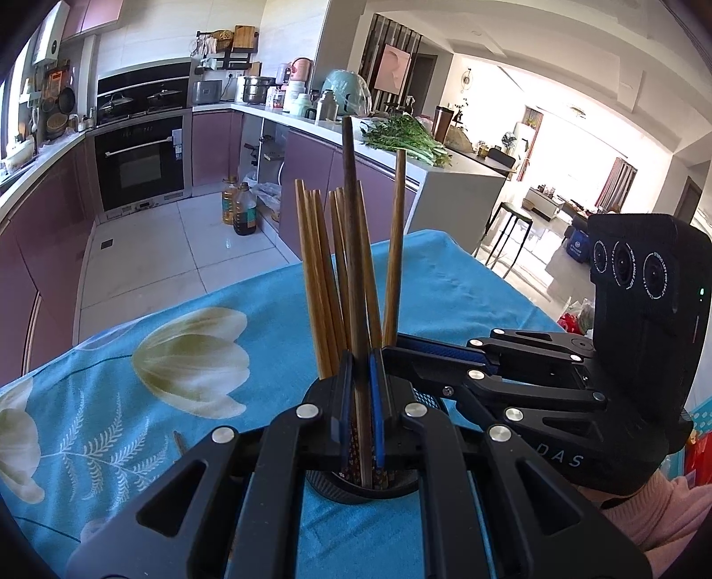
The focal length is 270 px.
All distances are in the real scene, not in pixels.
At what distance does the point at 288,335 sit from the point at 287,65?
1.887 meters

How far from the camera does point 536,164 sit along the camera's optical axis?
4488 millimetres

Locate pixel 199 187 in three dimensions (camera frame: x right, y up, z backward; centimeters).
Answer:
(-135.2, 84.4, -192.1)

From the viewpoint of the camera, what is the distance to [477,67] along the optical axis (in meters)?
3.348

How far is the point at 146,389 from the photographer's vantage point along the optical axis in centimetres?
18.5

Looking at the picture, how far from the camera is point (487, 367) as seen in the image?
115 mm

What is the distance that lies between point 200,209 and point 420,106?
364.9 centimetres

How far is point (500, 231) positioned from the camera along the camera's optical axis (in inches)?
115.60

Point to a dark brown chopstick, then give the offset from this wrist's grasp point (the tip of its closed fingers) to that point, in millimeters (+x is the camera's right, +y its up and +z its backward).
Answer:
(354, 223), offset (-2, 66, 1)

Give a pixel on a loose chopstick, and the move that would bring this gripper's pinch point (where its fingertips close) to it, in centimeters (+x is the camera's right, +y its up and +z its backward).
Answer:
(179, 441), offset (-15.1, -9.5, -3.6)

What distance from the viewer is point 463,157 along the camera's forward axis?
105.3cm

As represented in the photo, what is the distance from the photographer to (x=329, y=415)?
0.079 m

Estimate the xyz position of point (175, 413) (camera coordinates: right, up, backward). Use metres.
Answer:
(-0.163, -0.111, -0.184)

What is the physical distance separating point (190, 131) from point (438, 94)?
3851 millimetres

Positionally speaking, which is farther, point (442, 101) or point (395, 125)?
point (442, 101)

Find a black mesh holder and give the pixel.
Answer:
(356, 488)

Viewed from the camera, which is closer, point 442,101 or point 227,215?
point 227,215

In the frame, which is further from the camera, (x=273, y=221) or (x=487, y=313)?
(x=273, y=221)

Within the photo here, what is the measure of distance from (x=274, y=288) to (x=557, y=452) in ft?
1.013

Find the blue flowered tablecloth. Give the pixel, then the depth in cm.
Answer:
(445,276), 43.4 cm

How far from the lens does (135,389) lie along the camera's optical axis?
0.178m
